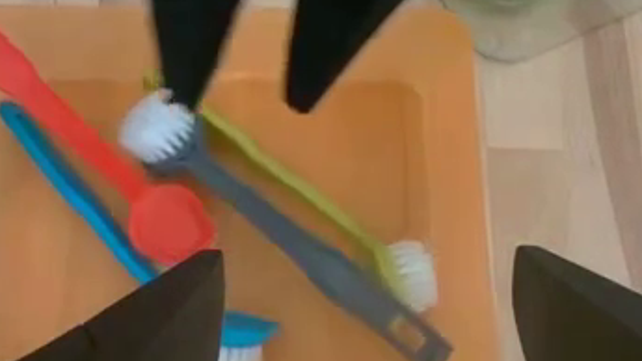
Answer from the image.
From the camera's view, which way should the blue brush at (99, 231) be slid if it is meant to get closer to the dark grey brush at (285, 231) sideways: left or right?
right
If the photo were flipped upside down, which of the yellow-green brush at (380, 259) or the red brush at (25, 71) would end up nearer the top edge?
the yellow-green brush
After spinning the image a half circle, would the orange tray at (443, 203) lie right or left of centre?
left
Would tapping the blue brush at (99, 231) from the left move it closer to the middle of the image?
yes
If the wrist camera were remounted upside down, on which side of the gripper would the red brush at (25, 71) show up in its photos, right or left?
right
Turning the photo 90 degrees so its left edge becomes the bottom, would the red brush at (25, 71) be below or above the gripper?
below
